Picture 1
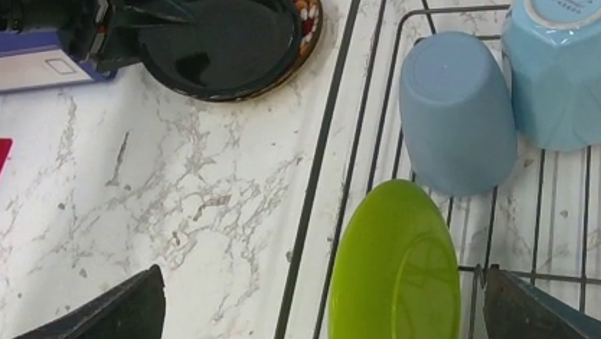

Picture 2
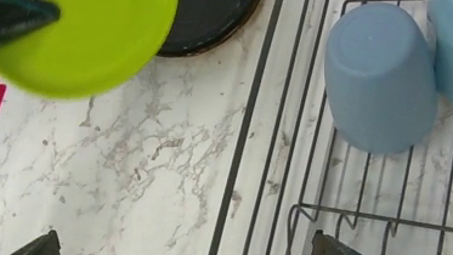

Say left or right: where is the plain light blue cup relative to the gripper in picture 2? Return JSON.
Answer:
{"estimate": "right"}
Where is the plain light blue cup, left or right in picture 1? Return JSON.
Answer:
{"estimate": "right"}
